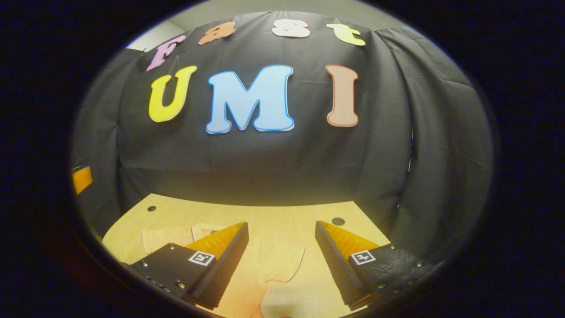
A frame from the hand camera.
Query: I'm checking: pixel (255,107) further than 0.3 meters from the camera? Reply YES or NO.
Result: YES
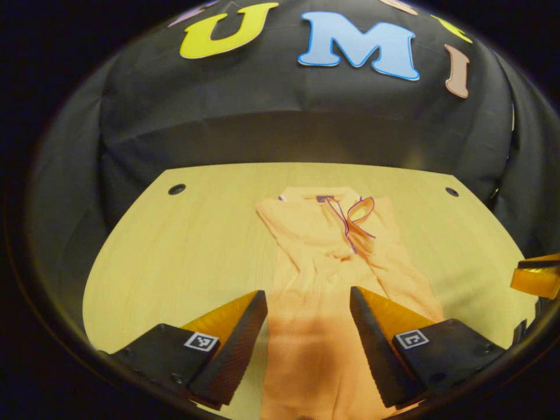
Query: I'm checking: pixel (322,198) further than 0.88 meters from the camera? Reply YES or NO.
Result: NO
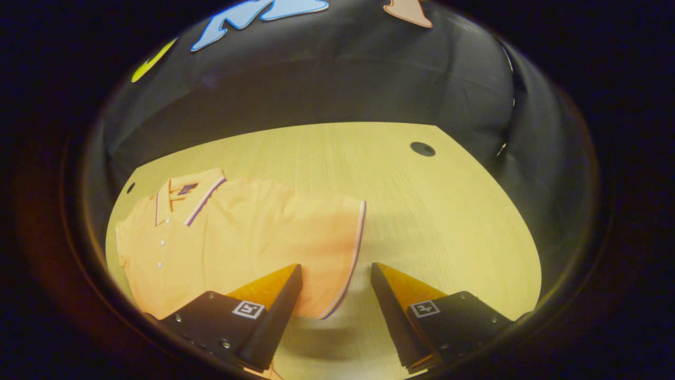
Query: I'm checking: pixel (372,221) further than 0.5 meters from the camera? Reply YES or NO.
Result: NO
